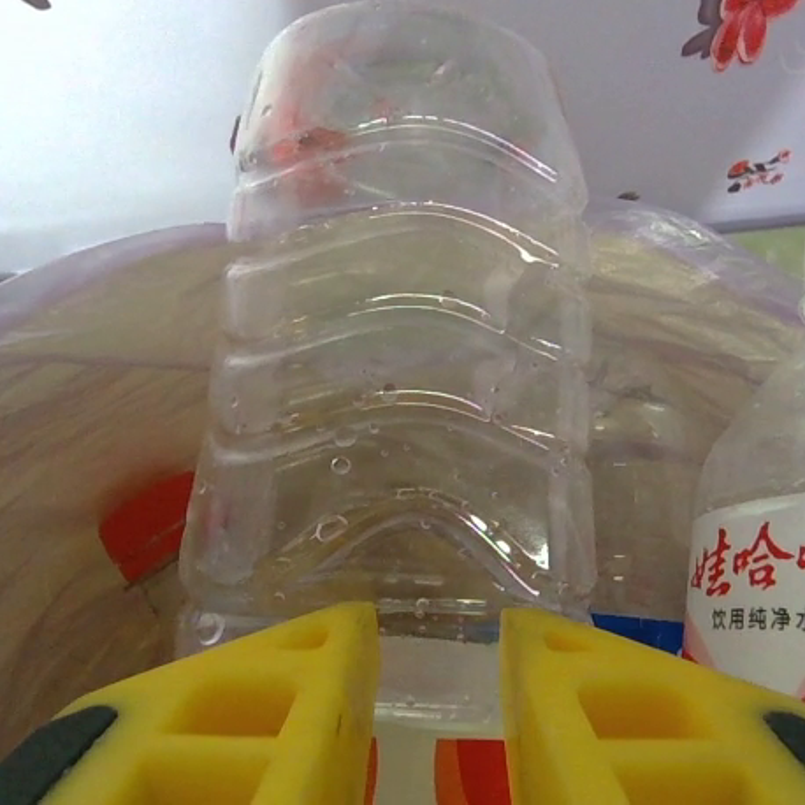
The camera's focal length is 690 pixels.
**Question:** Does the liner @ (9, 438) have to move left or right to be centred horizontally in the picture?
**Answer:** Right

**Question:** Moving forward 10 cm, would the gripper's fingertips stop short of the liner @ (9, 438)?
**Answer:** No

